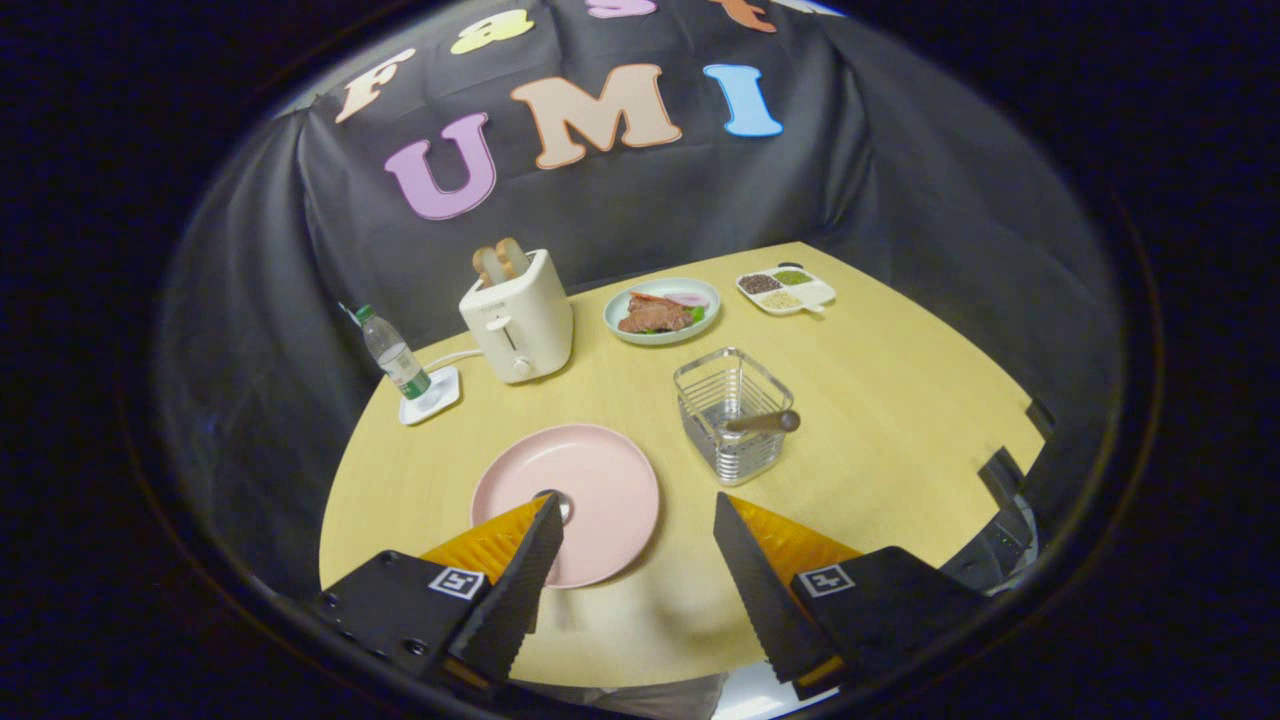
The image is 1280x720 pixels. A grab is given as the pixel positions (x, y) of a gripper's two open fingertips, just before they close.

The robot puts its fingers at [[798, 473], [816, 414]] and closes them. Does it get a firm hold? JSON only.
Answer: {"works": false, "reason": "slips"}

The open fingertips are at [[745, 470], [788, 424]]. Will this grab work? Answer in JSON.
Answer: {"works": false, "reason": "off_balance"}

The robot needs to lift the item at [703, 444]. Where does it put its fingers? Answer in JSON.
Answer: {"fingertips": [[690, 454], [733, 410]]}

